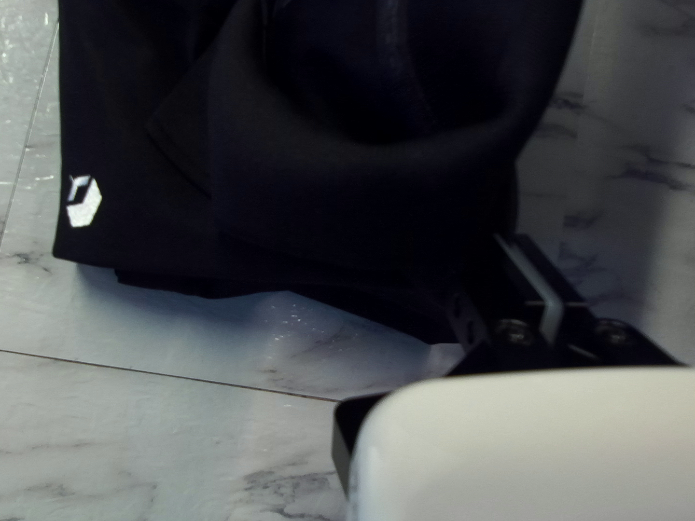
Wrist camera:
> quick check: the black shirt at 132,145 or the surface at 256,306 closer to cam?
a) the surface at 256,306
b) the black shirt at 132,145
b
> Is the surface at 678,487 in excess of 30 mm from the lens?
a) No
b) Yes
b
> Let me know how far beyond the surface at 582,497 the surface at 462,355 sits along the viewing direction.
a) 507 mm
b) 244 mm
b
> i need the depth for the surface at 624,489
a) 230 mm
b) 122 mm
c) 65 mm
c
